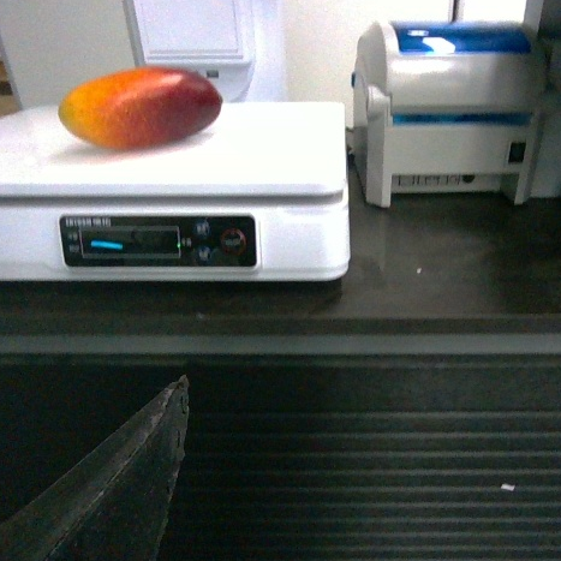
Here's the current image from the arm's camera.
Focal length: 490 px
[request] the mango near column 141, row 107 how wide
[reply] roughly 0.060 meters
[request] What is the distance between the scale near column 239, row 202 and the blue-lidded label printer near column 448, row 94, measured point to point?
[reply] Approximately 0.246 meters.
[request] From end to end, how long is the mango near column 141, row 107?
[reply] close to 0.117 meters
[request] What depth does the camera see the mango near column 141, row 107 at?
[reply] 0.355 meters or so.
